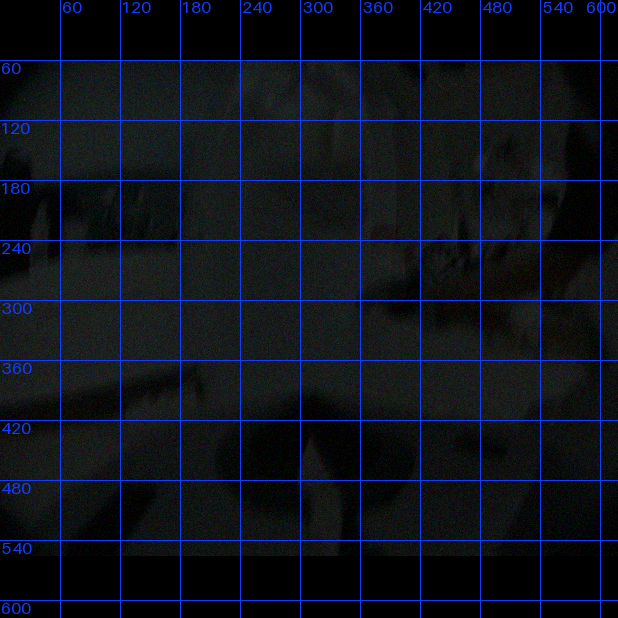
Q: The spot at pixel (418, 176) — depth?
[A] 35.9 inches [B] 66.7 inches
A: [A] 35.9 inches
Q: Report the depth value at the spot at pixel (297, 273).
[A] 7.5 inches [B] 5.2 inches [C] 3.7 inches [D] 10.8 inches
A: [A] 7.5 inches
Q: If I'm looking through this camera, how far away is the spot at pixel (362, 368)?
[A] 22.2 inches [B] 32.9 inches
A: [A] 22.2 inches
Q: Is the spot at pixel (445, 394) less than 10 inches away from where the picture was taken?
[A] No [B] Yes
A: [A] No
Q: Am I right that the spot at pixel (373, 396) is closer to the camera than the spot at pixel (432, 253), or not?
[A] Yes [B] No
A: [B] No
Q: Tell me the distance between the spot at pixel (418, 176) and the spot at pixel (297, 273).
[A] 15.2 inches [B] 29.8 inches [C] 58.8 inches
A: [C] 58.8 inches
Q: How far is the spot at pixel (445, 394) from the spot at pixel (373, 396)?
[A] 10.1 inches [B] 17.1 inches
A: [A] 10.1 inches
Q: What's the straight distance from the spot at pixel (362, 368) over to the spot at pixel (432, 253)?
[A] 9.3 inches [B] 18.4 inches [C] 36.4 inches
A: [B] 18.4 inches
